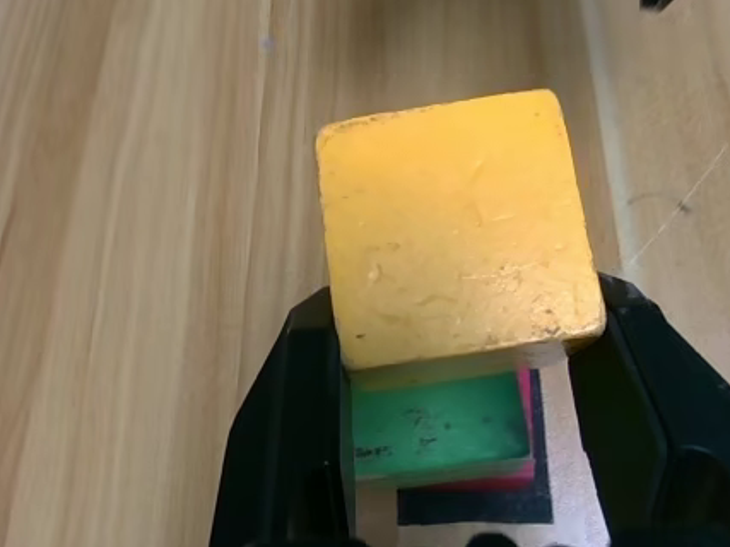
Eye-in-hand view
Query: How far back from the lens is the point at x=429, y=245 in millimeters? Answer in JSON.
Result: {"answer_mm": 107}
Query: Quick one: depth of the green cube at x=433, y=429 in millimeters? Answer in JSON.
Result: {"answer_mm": 148}
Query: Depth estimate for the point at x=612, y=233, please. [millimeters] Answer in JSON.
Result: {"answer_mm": 244}
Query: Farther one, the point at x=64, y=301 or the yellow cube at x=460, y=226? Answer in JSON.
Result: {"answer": "point at x=64, y=301"}
